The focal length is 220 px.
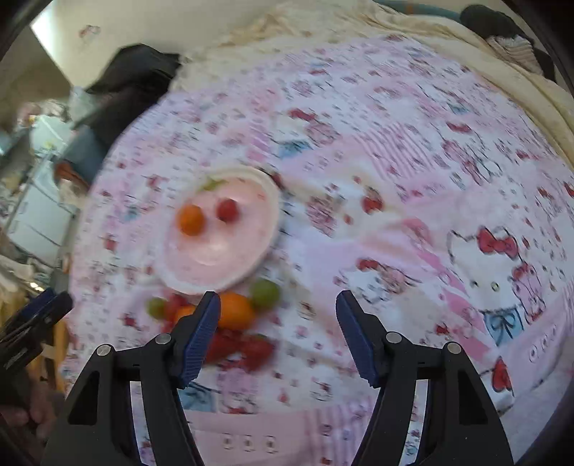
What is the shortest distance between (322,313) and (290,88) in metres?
0.454

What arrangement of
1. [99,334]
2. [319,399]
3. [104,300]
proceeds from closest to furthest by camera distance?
[319,399], [99,334], [104,300]

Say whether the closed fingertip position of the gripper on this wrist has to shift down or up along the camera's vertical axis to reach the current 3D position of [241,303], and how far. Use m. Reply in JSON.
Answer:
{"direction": "down", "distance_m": 0.026}

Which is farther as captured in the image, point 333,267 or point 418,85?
point 418,85

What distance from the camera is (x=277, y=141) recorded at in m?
0.333

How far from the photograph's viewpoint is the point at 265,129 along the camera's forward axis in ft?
1.188

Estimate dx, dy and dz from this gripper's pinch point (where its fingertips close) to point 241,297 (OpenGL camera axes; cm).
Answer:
(-3.7, -2.2, -8.2)

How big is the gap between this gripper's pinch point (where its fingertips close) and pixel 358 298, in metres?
0.090

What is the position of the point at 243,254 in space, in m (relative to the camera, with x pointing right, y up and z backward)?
(-0.043, -0.020, -0.272)

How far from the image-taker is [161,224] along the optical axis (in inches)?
12.19

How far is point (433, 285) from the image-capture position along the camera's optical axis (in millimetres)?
159

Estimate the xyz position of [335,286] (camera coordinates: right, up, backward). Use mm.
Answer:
(52, -44, -195)

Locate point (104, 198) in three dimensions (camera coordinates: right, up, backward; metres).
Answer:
(-0.408, 0.093, -0.396)

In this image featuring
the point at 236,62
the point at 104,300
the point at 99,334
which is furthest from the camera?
the point at 236,62

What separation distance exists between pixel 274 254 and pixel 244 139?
23.6 centimetres

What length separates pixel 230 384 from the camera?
0.181 metres

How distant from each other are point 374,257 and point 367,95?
320 mm

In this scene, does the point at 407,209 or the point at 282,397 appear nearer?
the point at 282,397

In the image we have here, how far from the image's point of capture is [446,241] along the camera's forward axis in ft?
0.602

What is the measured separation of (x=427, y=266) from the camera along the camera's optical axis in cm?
18.0

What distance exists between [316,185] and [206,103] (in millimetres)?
479

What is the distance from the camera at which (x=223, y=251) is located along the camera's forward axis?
0.285 meters

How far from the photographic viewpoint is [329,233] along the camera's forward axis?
0.809 ft

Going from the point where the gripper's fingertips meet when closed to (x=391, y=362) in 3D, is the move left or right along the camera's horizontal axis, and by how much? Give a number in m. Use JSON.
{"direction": "right", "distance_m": 0.038}

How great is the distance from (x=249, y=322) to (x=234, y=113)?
437mm

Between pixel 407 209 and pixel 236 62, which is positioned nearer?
pixel 407 209

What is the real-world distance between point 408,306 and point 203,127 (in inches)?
20.22
